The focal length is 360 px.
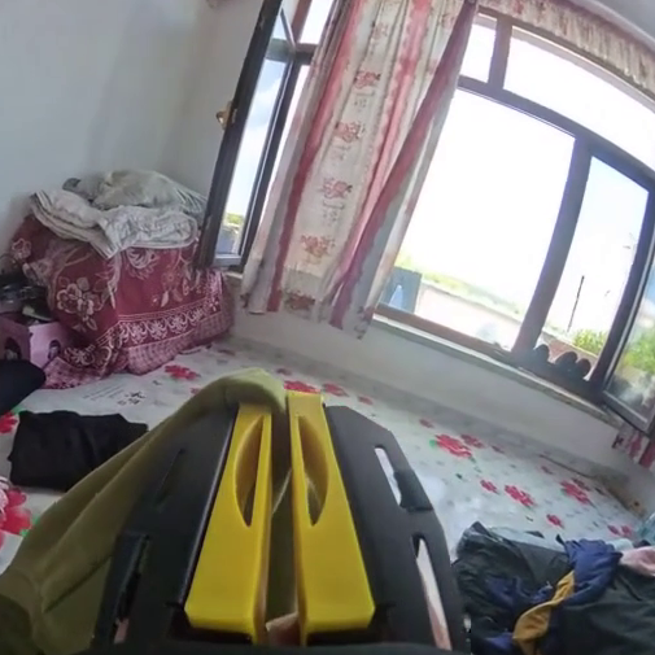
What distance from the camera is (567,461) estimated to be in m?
1.916

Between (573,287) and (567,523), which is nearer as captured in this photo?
(567,523)

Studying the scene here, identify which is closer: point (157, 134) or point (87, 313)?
point (87, 313)

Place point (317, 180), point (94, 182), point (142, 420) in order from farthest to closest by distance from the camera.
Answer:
point (317, 180), point (94, 182), point (142, 420)

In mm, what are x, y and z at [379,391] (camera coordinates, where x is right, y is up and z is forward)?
(293, -344, 2010)

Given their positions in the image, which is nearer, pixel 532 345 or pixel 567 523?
pixel 567 523

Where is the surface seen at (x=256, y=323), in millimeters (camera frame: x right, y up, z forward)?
(-409, 29, 2090)

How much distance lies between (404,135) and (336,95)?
41.9 cm

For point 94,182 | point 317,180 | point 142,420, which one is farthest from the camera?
point 317,180

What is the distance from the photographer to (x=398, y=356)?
2.040m

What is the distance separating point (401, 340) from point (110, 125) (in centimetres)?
182.7

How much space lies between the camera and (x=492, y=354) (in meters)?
2.096

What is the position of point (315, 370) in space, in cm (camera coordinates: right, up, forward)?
(-6.2, -23.2, 200.4)

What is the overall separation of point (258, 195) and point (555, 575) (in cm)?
212.3

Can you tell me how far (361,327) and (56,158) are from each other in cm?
168.4

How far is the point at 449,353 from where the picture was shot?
2.002 meters

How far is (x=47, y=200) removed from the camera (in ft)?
3.672

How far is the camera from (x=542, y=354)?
6.821 ft

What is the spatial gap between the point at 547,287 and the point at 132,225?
7.234ft

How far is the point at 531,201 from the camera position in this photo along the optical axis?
2.007m

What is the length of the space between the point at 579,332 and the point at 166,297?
2387 millimetres

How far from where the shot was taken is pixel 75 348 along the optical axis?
1.106 metres

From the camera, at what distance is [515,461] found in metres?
1.704
